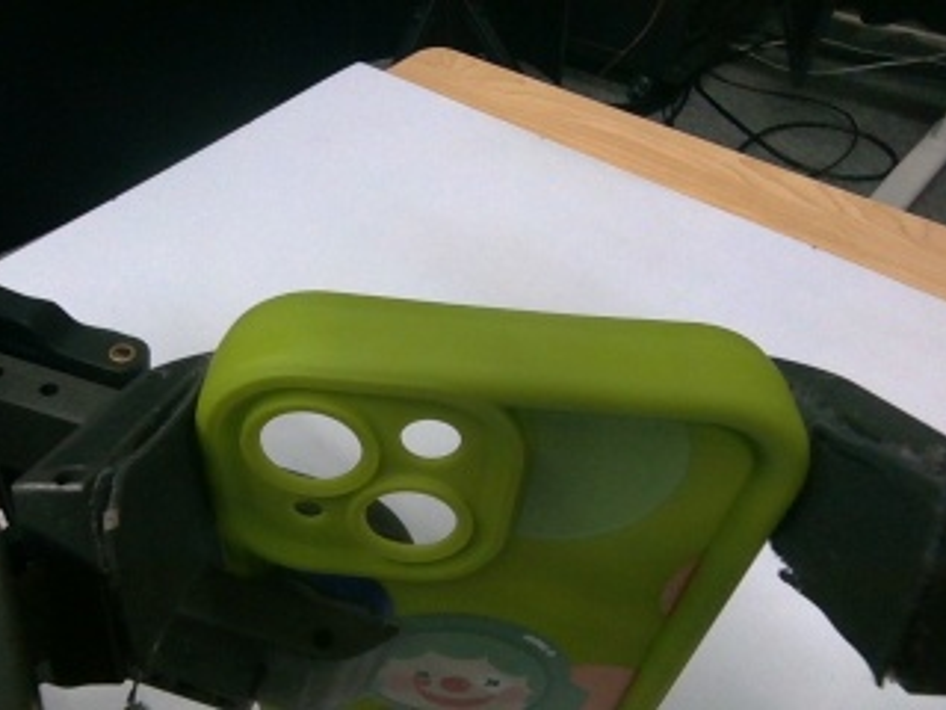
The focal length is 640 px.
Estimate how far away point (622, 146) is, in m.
0.498
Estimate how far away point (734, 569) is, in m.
0.081
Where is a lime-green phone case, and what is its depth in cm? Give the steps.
Position in the image: (533, 465)
Edge pixels: (213, 488), (766, 535)
Size in pixels = √((766 − 213)² + (535 − 488)²) = 555 px
True size ≈ 7.2 cm
Depth = focal length × true size / size in pixels = 640 × 7.2 / 555 = 8.3 cm
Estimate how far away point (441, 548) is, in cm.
9.0
